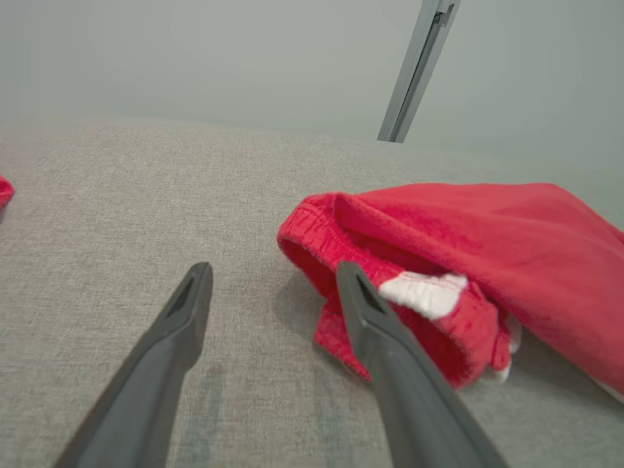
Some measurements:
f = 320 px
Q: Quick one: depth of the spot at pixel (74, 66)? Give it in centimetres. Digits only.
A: 52
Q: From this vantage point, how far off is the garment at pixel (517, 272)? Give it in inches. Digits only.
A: 5
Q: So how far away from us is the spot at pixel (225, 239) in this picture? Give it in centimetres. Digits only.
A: 20
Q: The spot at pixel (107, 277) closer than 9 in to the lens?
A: Yep
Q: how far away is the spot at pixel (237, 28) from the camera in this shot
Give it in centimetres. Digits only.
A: 54
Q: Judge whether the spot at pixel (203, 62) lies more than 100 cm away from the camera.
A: Nope
